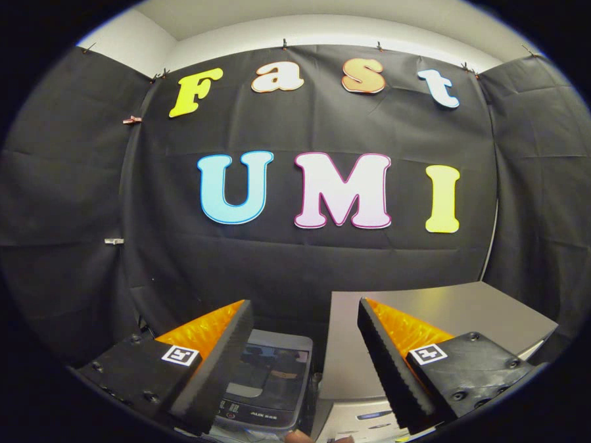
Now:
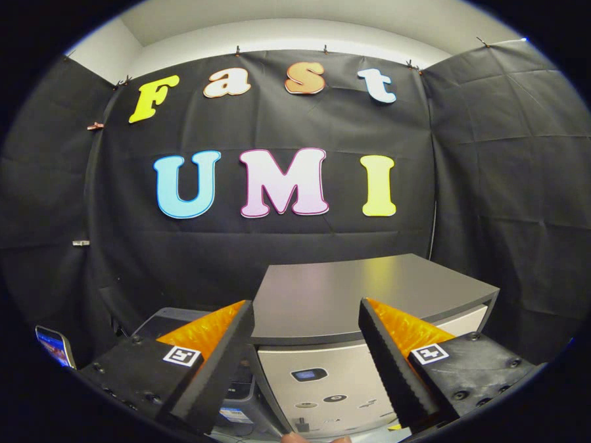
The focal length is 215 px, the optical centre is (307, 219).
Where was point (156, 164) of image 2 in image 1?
[200, 163]
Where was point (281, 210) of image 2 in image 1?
[340, 222]
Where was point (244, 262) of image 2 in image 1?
[295, 275]
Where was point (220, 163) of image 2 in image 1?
[273, 165]
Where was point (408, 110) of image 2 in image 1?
[471, 116]
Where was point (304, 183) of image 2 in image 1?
[366, 193]
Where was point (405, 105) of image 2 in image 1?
[468, 111]
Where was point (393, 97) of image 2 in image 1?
[456, 102]
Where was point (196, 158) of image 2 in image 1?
[245, 158]
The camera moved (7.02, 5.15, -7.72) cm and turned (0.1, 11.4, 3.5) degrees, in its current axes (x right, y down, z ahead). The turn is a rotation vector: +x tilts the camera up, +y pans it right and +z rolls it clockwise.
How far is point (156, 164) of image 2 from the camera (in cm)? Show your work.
Match in image 1: (200, 163)
Lens distortion: too large to triangulate
Depth ≈ 79.1 cm
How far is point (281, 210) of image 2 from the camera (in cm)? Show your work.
Match in image 1: (340, 222)
Lens distortion: small
With the camera's turn undone = (340, 222) rotated by (-0.1, -11.4, -3.5) degrees = (297, 222)
Shift in x = 297 - 281 = 16 px
Pixels from centre = 297 - 307 = -10 px
Depth = (focal length * move right - pixels from centre * move ahead) / shift = (215 * 7.02 - (-10) * (-7.72)) / 16 = (1509.3 - 77.2) / 16 = 1432.1 / 16 = 89.5 cm
